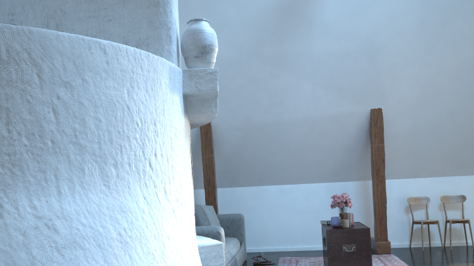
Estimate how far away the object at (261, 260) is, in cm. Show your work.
Edges: (253, 263), (273, 262)
Actual span ~ 25.0 cm
Span in the image = sqrt((273 - 253)**2 + (263 - 262)**2) = 20 px
Focal length ~ 560 px
Depth = focal length * actual span / span in the image = 560 * 25.0 / 20 = 700.0 cm
